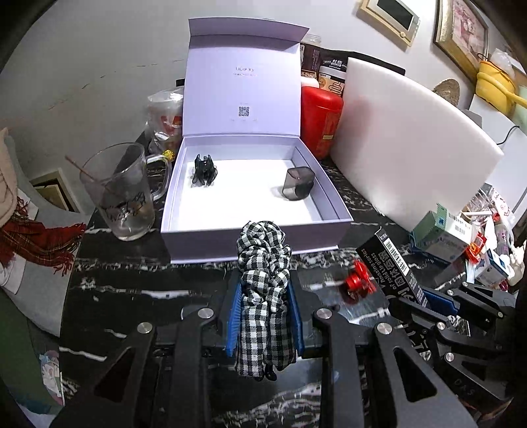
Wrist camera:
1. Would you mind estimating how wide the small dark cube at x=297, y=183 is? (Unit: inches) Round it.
2 inches
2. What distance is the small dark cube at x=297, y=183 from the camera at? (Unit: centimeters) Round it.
30 centimeters
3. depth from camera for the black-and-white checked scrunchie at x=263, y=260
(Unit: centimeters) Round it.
11 centimeters
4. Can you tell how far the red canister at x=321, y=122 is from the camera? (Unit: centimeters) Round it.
35 centimeters
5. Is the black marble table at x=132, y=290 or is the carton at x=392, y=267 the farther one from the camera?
the black marble table
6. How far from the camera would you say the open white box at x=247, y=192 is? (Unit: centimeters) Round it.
32 centimeters
